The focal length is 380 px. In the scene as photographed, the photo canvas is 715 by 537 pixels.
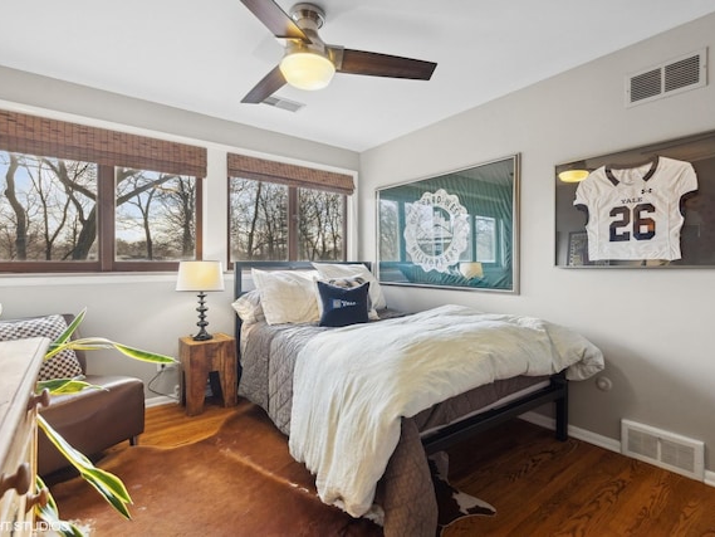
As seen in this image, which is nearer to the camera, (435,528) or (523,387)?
(435,528)

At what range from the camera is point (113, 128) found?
9.48ft

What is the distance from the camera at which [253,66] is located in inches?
100

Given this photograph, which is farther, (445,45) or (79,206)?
(79,206)

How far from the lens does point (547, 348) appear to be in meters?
2.07

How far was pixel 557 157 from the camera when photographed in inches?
101

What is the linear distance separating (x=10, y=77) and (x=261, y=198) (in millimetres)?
1888

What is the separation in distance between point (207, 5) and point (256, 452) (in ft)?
8.13

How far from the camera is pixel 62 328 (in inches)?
93.0

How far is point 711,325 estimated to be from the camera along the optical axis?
1929 millimetres

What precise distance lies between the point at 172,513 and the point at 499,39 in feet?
9.91

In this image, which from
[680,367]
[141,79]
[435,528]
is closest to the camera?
[435,528]

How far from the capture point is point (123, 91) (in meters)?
2.90

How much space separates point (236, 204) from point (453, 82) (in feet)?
7.08

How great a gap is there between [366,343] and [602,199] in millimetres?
1729

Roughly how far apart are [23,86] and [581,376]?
4074 millimetres

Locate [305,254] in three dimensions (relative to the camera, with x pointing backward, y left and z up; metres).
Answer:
(-4.04, 0.54, 0.15)

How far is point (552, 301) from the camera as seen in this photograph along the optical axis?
260 centimetres

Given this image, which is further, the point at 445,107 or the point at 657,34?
the point at 445,107

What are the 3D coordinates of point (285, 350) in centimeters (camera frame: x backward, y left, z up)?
(-238, 44, -51)

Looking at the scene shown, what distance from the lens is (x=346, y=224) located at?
4337 mm

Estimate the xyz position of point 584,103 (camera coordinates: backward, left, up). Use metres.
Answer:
(-2.42, -1.48, 1.07)

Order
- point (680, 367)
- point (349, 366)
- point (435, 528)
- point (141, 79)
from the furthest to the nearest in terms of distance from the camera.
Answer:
1. point (141, 79)
2. point (680, 367)
3. point (349, 366)
4. point (435, 528)
